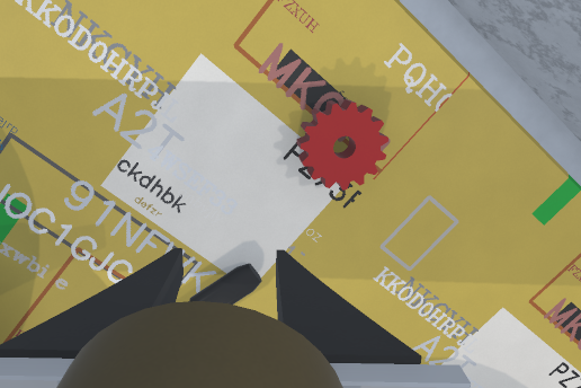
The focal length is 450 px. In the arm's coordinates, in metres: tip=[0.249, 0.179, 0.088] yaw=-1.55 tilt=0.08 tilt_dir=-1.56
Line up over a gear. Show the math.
Gear: pixel (356, 150)
Where the gripper would land: (228, 197)
Gap right in the image ~ 0.057 m
Gap up in the image ~ 0.025 m
Image right, in the arm's axes = (cos(yaw), sin(yaw)) = (cos(-1.55), sin(-1.55)) = (0.021, -1.000)
Image up, in the arm's axes = (-sin(yaw), cos(yaw)) = (1.000, 0.021)
Move = gap right * image right + gap up * image up = 0.057 * (0.021, -1.000) + 0.025 * (1.000, 0.021) = (0.026, -0.056) m
Goal = tip + move = (0.249, 0.179) + (0.026, -0.056) = (0.275, 0.123) m
Distance to move = sqrt(0.026**2 + (-0.056)**2) = 0.062 m
Lined up already (within 0.02 m)? 0.062 >= 0.02, so no
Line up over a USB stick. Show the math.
USB stick: pixel (231, 287)
Where the gripper would land: (228, 197)
Gap right in the image ~ 0.001 m
Gap up in the image ~ -0.043 m
Image right, in the arm's axes = (cos(yaw), sin(yaw)) = (cos(-1.55), sin(-1.55)) = (0.021, -1.000)
Image up, in the arm's axes = (-sin(yaw), cos(yaw)) = (1.000, 0.021)
Move = gap right * image right + gap up * image up = 0.001 * (0.021, -1.000) + (-0.043) * (1.000, 0.021) = (-0.043, -0.002) m
Goal = tip + move = (0.249, 0.179) + (-0.043, -0.002) = (0.206, 0.177) m
Distance to move = sqrt((-0.043)**2 + (-0.002)**2) = 0.043 m
Lined up already (within 0.02 m)? 0.043 >= 0.02, so no
